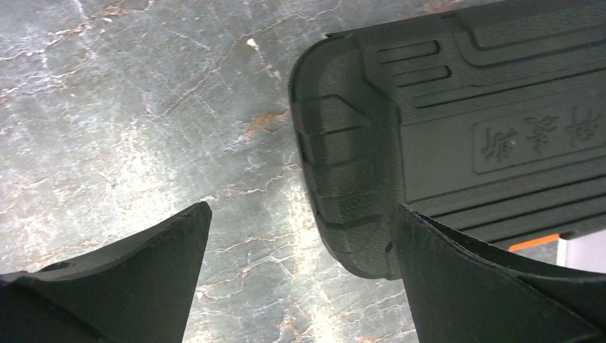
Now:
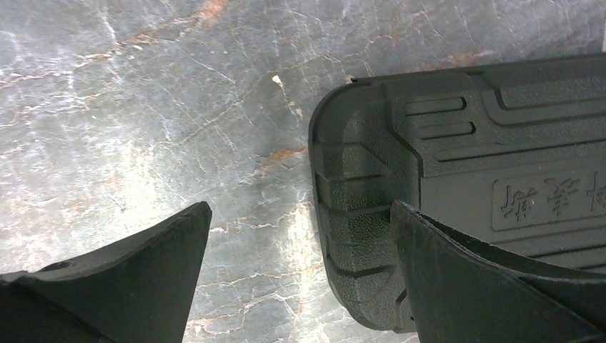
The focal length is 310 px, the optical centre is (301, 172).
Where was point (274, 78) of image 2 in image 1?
[249, 41]
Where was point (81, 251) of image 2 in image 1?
[78, 232]
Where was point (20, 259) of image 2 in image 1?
[20, 241]
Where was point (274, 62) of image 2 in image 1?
[247, 25]
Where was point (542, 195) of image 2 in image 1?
[521, 134]
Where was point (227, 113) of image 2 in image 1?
[205, 81]
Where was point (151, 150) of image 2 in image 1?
[133, 124]
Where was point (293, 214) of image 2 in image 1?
[281, 177]
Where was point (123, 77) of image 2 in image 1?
[97, 52]
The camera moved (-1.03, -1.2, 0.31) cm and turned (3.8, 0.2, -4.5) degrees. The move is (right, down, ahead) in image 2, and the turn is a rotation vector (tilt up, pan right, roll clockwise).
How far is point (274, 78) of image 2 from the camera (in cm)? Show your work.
In image 1: (249, 41)
Lens distortion: small
Corrected for the turn = (249, 41) rotated by (-3.8, -0.2, 4.5) degrees = (259, 61)
Disparity in y = 61 − 78 = -17 px
Pixels from centre = 61 − 172 = -111 px
Depth = (focal length × move down − pixels from centre × move ahead) / disparity = (310 × (-1.2) − (-111) × 0.31) / (-17) = (-372 − (-34.41)) / (-17) = -337.59 / (-17) = 19.9 cm
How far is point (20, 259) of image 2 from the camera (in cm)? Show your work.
In image 1: (20, 241)
Lens distortion: small
Corrected for the turn = (20, 241) rotated by (-3.8, -0.2, 4.5) degrees = (8, 240)
Disparity in y = 240 − 259 = -19 px
Pixels from centre = 240 − 172 = 68 px
Depth = (focal length × move down − pixels from centre × move ahead) / disparity = (310 × (-1.2) − 68 × 0.31) / (-19) = (-372 − 21.08) / (-19) = -393.08 / (-19) = 20.7 cm
